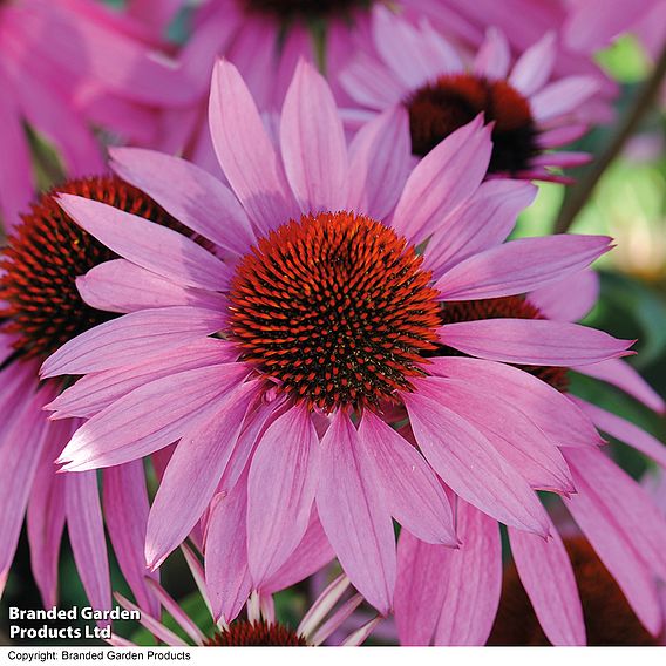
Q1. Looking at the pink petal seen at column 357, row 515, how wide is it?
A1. 0.4 inches

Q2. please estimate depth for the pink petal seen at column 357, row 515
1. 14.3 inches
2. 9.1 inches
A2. 2

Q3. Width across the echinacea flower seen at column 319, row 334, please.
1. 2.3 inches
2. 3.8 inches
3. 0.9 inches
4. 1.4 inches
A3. 2

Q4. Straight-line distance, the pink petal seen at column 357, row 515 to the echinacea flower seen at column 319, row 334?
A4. 1.3 inches

